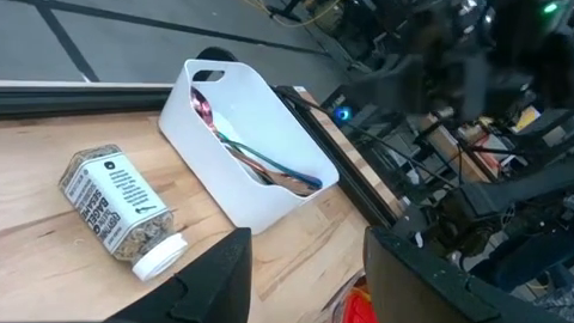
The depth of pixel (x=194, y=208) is 39.6 cm.
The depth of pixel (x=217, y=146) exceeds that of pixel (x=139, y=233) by 11.5 cm.
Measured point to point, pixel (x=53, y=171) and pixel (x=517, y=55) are 44.9 cm apart.
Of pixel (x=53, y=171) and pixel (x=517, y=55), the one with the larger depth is pixel (x=517, y=55).
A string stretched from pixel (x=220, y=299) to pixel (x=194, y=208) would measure 34.1 cm.
